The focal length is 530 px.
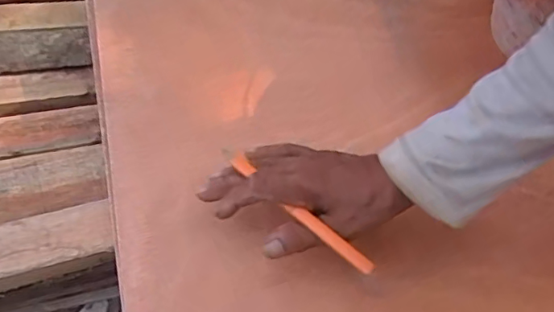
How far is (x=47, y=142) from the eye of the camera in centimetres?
61.9

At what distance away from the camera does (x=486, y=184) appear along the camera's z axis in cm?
41.9

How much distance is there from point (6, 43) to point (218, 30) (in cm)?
27.3

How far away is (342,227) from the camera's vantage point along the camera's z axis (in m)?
0.425

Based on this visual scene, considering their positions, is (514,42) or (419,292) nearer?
(419,292)

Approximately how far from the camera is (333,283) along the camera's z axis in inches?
19.54

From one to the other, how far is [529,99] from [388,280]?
21.0cm

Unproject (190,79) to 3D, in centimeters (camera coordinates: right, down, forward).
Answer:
(-9.8, -8.7, 59.2)

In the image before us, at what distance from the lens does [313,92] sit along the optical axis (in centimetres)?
60.5

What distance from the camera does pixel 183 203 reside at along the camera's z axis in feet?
1.700

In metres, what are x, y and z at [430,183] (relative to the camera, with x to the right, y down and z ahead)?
(0.122, 0.022, 0.418)

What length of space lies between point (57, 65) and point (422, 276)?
49.9 cm

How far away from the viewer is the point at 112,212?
1.690 feet

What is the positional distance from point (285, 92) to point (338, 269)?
0.212 m

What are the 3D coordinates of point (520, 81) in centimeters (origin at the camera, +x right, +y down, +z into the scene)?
(18.2, -5.6, 39.3)

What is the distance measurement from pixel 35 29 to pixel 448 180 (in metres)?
0.555

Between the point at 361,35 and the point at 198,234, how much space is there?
322 mm

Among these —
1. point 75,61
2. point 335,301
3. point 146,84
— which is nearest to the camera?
point 335,301

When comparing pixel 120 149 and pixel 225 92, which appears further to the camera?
pixel 225 92

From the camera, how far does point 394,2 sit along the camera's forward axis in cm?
67.6

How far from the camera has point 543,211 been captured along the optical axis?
21.36 inches

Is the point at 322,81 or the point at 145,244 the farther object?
the point at 322,81

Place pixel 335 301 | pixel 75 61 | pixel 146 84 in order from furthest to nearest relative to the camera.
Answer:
pixel 75 61 → pixel 146 84 → pixel 335 301
